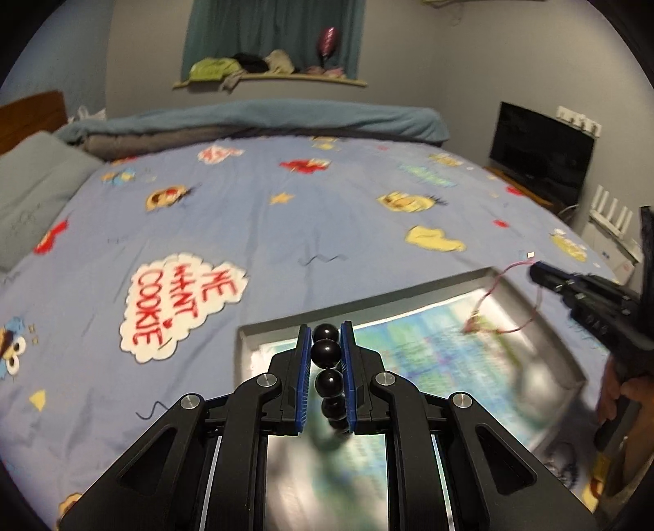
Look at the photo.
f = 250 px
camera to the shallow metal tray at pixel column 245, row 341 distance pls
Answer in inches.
7.7 in.

